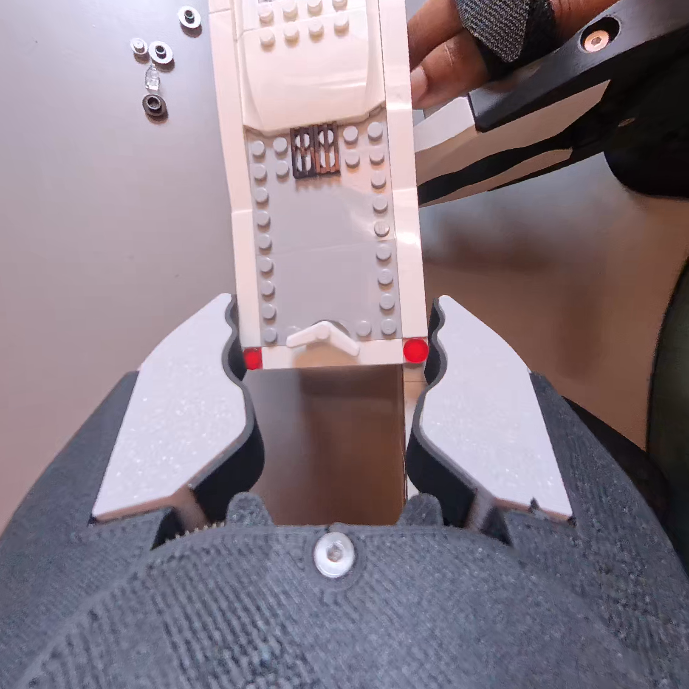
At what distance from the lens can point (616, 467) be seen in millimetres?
70

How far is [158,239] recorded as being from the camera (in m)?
0.172

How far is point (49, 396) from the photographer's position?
0.162m

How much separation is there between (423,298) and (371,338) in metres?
0.021

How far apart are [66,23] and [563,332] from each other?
0.353m

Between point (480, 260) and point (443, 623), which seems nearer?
point (443, 623)

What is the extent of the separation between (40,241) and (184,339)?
0.122 meters

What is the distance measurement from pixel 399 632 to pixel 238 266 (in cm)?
10.5

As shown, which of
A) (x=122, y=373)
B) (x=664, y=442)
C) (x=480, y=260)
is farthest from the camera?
(x=664, y=442)

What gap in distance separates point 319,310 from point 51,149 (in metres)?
0.160

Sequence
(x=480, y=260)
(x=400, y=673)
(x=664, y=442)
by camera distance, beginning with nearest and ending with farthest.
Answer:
(x=400, y=673) → (x=480, y=260) → (x=664, y=442)

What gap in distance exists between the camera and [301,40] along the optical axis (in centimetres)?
10.2

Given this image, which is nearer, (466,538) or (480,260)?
(466,538)

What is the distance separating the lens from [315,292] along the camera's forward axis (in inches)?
4.50

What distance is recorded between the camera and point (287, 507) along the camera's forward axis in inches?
8.06

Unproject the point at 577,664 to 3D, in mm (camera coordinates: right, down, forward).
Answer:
(27, 37, 44)

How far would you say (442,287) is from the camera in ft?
0.750

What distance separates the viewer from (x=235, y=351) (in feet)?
0.330

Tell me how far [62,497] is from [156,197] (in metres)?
0.158

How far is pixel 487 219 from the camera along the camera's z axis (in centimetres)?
23.6

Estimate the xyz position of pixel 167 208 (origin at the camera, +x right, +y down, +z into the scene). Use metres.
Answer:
(-0.093, -0.072, 0.172)

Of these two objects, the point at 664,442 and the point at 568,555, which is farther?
the point at 664,442

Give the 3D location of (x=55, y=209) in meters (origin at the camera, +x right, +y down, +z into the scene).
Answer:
(-0.139, -0.066, 0.156)
